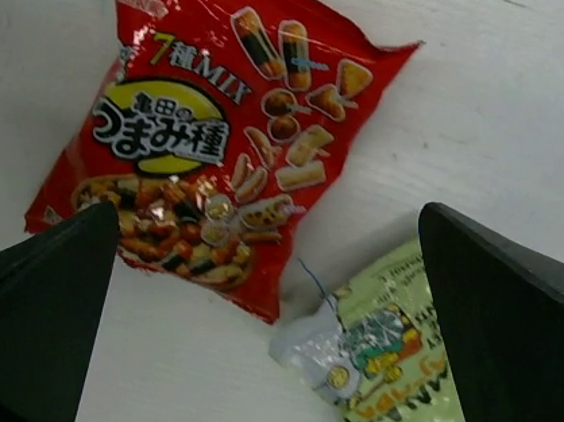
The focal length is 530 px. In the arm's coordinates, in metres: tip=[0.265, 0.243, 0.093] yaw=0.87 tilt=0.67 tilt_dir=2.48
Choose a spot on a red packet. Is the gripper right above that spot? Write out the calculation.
Red packet: pixel (215, 178)
Spot straight below the gripper: (273, 176)
Offset right in the picture ~ -0.021 m
Offset up in the picture ~ 0.000 m
Picture right, in the arm's axes = (cos(yaw), sin(yaw)) = (cos(0.87), sin(0.87)) = (0.645, 0.764)
Picture up, in the arm's axes = (-sin(yaw), cos(yaw)) = (-0.764, 0.645)
Move = offset right * picture right + offset up * picture up = -0.021 * (0.645, 0.764) + 0.000 * (-0.764, 0.645) = (-0.014, -0.016) m
New position = tip + move = (0.265, 0.243) + (-0.014, -0.016) = (0.251, 0.227) m
Distance to move = sqrt((-0.014)**2 + (-0.016)**2) = 0.021 m
Lined up (within 0.02 m)? 0.021 >= 0.02, so no
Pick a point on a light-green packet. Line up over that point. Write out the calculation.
Light-green packet: pixel (390, 360)
Spot straight below the gripper: (273, 176)
Offset right in the picture ~ 0.051 m
Offset up in the picture ~ -0.090 m
Picture right, in the arm's axes = (cos(yaw), sin(yaw)) = (cos(0.87), sin(0.87)) = (0.645, 0.764)
Picture up, in the arm's axes = (-sin(yaw), cos(yaw)) = (-0.764, 0.645)
Move = offset right * picture right + offset up * picture up = 0.051 * (0.645, 0.764) + (-0.090) * (-0.764, 0.645) = (0.102, -0.019) m
New position = tip + move = (0.265, 0.243) + (0.102, -0.019) = (0.367, 0.224) m
Distance to move = sqrt(0.102**2 + (-0.019)**2) = 0.104 m
Lined up before the move (within 0.02 m)? 0.104 >= 0.02, so no
